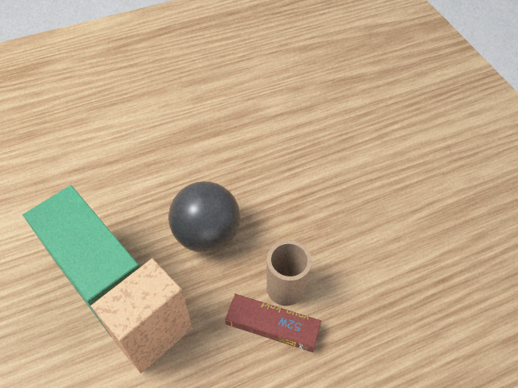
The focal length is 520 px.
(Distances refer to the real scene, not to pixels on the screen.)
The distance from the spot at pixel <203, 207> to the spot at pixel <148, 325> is 114 millimeters.
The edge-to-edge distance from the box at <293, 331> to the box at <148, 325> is 29 millimeters.
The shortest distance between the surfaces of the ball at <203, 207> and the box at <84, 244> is 48 millimeters.
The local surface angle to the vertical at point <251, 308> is 90 degrees.
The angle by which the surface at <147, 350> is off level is 90 degrees.
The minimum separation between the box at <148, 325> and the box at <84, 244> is 4 millimeters.
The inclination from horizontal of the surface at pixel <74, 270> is 0 degrees.
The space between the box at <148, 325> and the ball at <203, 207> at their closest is 43 millimeters.
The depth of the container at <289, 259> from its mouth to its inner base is 55 millimeters.
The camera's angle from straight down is 34 degrees.
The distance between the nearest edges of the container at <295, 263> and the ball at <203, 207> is 42 millimeters.
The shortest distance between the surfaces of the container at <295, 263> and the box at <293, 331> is 7 millimeters.
